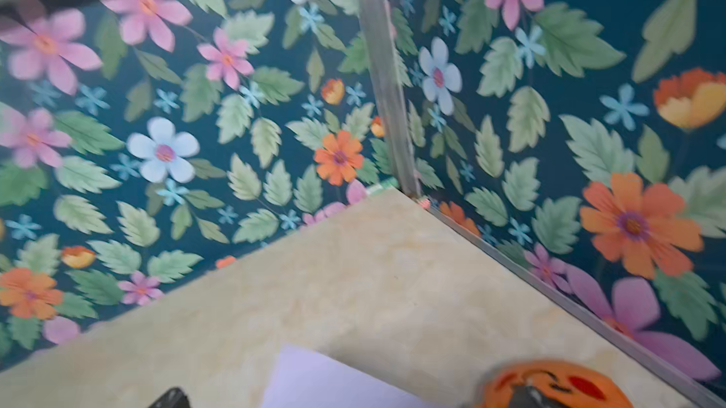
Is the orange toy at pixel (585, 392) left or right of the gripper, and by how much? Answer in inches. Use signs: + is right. 5.2
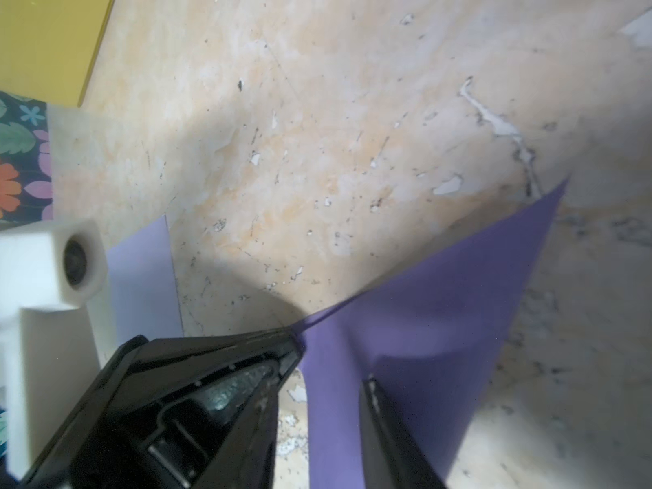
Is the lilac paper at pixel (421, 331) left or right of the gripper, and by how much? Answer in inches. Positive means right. 1.7
